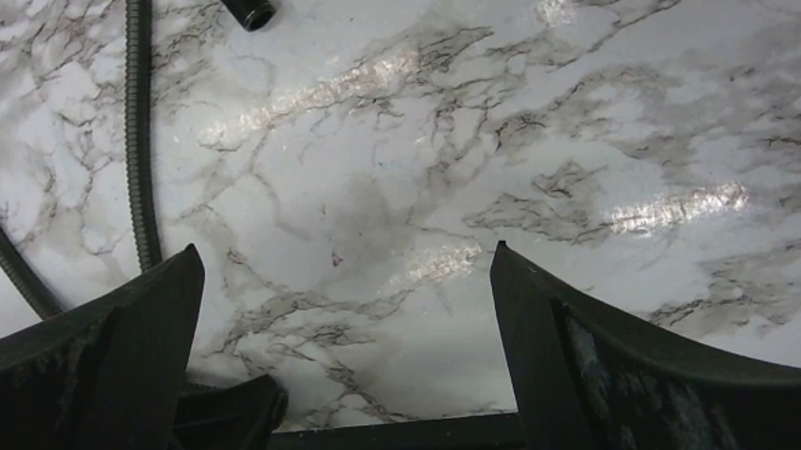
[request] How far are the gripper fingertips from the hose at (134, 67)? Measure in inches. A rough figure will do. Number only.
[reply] 10
